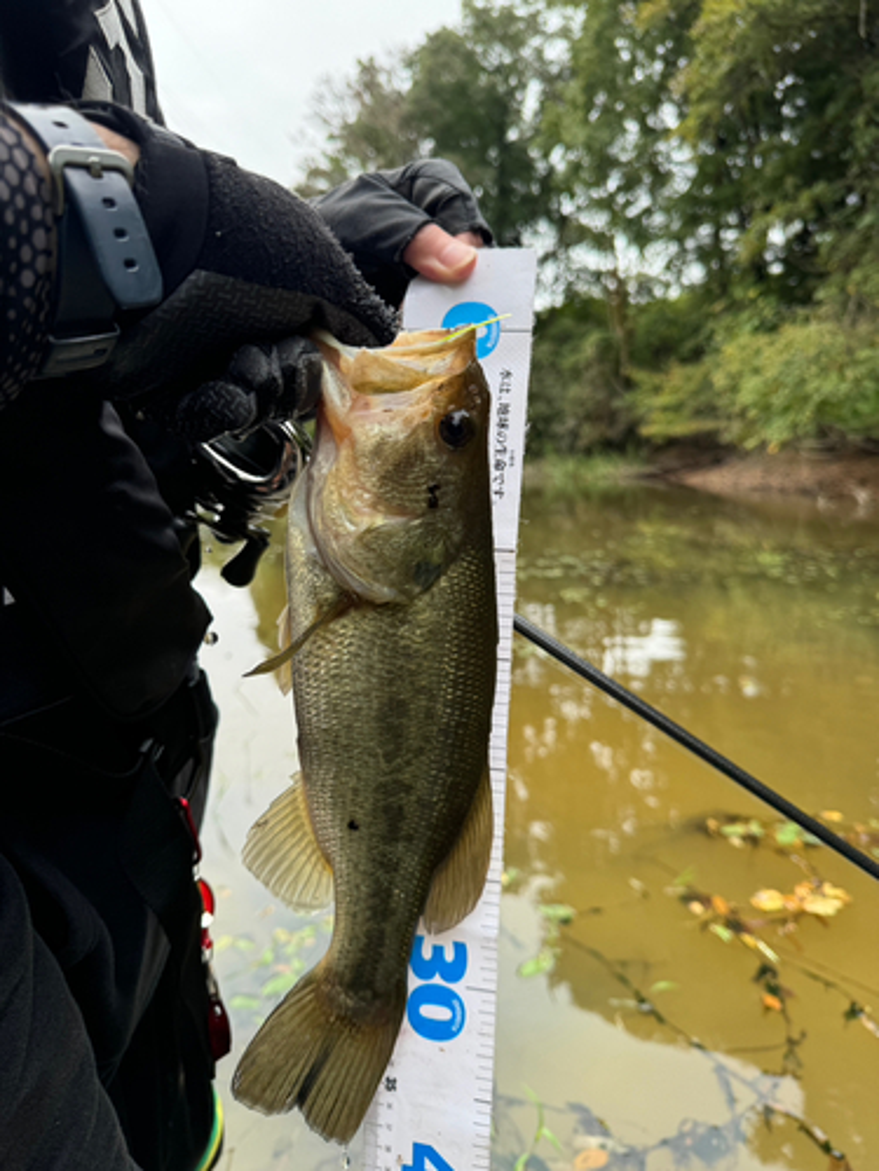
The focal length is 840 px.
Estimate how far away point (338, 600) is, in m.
0.359
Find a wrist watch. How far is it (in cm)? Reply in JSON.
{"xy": [90, 240], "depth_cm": 27.0}
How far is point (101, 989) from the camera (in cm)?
35.8
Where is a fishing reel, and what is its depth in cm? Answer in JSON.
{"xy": [247, 488], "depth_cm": 42.6}
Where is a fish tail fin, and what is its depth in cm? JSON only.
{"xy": [319, 1057], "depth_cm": 38.2}
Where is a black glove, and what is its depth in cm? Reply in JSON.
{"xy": [230, 291], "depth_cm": 30.3}
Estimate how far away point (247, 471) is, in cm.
42.8
